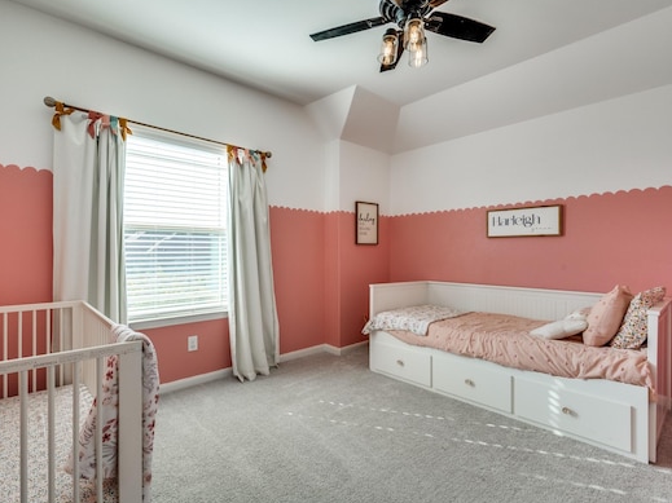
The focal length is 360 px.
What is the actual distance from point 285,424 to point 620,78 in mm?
3399

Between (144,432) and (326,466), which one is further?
(326,466)

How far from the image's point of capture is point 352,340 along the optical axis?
12.8 feet

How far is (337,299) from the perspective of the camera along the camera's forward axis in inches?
148

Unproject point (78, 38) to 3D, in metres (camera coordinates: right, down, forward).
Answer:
(-1.71, -1.41, 2.26)

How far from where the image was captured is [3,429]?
4.57 ft

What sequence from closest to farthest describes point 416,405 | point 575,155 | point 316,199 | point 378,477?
1. point 378,477
2. point 416,405
3. point 575,155
4. point 316,199

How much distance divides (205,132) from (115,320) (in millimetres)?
1616

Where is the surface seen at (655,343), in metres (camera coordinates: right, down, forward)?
(1.64, 0.48, 1.98)

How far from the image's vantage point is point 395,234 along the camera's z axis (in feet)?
14.3

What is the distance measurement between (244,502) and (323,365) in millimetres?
1872

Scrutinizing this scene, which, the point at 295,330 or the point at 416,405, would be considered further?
the point at 295,330

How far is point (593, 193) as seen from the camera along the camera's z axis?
3.06 metres

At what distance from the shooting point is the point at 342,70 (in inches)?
116

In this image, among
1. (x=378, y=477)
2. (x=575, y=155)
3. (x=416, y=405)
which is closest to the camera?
(x=378, y=477)

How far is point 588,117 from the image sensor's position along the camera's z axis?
10.1 ft

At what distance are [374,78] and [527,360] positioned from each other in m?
2.46

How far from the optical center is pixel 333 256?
3.82m

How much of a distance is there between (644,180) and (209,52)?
3.36 metres

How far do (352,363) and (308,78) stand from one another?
8.62 feet

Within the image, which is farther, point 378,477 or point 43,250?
point 43,250

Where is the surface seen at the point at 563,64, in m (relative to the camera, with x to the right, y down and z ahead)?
(1.66, -1.38, 2.80)

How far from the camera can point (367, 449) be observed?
78.9 inches
